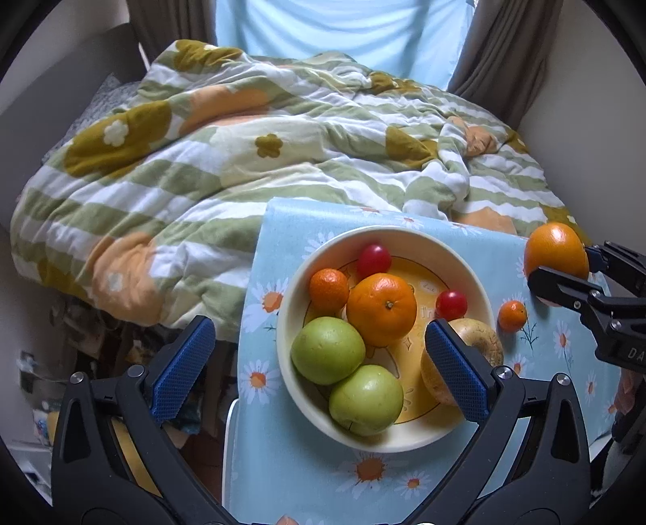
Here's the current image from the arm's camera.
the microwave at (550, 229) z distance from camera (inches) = not visible
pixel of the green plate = green plate not visible
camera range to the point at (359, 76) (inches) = 31.7
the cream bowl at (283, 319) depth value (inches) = 7.1
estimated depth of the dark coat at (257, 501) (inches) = not found
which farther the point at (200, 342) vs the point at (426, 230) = point at (426, 230)
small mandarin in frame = yes
